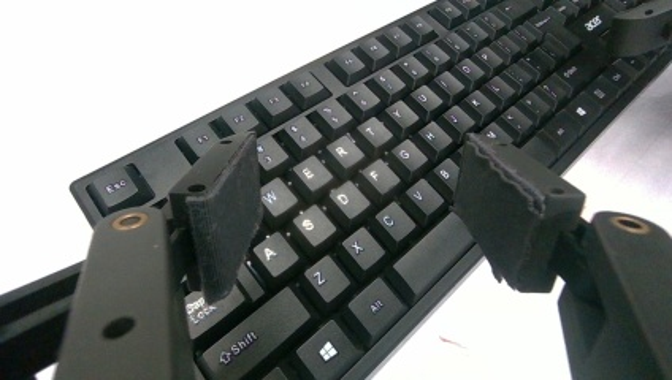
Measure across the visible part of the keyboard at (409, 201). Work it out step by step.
Physical size: about 12.9 cm
Endpoints: (333, 52), (454, 287)
Apparent size = sqrt((454 - 333)^2 + (287 - 52)^2) = 264 px
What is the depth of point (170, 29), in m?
0.202
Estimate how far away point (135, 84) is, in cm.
18.0
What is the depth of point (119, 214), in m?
0.074
